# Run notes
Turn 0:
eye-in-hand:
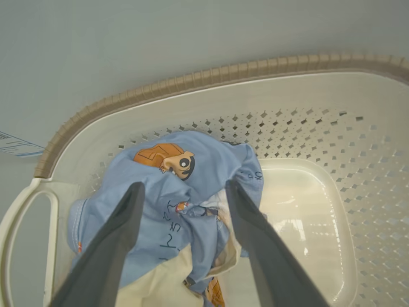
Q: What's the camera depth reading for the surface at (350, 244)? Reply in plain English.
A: That's 261 mm.
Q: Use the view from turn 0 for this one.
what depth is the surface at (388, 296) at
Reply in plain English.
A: I'd estimate 246 mm.
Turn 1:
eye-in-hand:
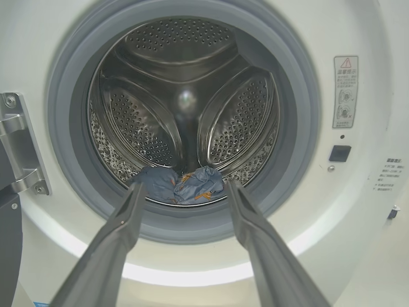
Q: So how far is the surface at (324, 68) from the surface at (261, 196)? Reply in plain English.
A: 176 mm
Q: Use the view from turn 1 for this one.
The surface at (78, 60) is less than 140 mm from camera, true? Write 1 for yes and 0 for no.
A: 0
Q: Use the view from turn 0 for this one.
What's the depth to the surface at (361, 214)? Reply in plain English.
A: Its depth is about 262 mm.
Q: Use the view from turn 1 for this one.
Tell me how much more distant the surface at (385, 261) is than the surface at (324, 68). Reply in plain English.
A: About 559 mm.
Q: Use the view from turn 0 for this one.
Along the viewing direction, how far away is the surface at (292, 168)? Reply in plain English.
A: Roughly 275 mm.
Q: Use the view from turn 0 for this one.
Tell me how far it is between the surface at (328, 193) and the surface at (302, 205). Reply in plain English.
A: Estimated: 36 mm.
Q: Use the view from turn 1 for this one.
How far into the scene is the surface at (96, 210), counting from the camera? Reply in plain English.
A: Somewhere near 288 mm.
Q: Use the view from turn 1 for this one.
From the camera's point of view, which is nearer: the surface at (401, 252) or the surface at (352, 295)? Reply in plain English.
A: Closer: the surface at (352, 295)
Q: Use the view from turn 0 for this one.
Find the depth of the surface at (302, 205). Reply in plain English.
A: It's about 269 mm away.
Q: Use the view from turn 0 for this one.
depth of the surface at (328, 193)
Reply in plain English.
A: Close to 273 mm.
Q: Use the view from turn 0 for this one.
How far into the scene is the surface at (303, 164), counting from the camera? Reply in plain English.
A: 273 mm or so.
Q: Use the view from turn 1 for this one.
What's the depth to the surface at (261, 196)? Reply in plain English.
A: It's 311 mm away.
